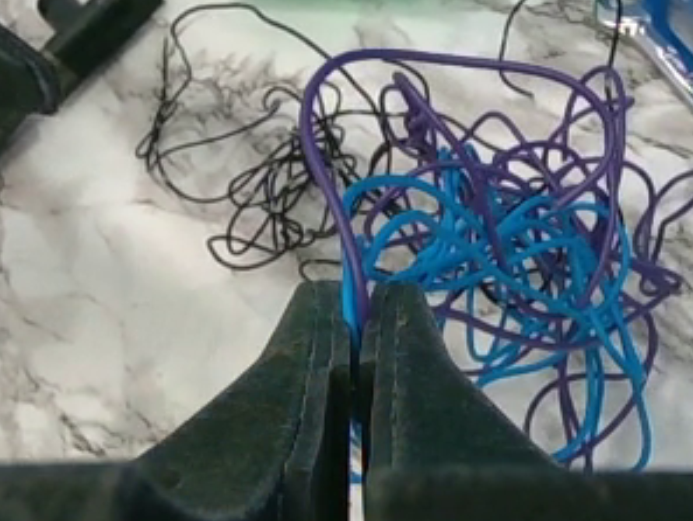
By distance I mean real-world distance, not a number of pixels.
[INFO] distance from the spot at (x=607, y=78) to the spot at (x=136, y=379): 20.2 cm
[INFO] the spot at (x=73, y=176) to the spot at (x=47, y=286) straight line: 5.7 cm
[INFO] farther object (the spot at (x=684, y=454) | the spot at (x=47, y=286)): The spot at (x=47, y=286)
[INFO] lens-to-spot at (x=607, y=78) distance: 30.9 cm
